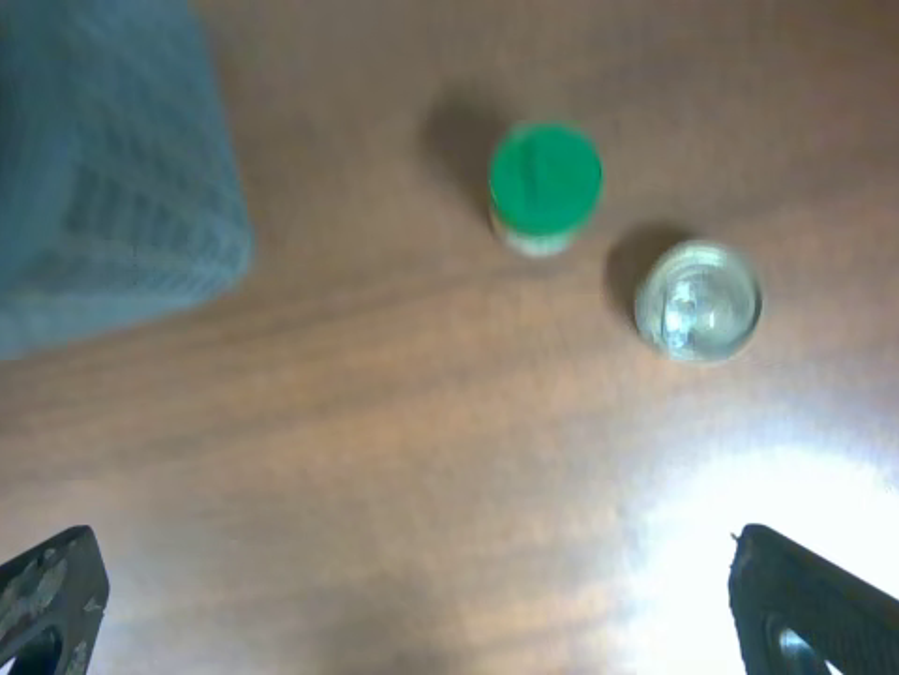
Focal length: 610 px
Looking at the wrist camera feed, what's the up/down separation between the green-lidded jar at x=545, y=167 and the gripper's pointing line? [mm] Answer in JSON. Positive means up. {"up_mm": 12}
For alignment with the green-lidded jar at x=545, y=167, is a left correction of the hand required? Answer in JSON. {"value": false}
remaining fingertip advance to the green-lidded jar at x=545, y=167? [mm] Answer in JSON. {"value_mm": 297}
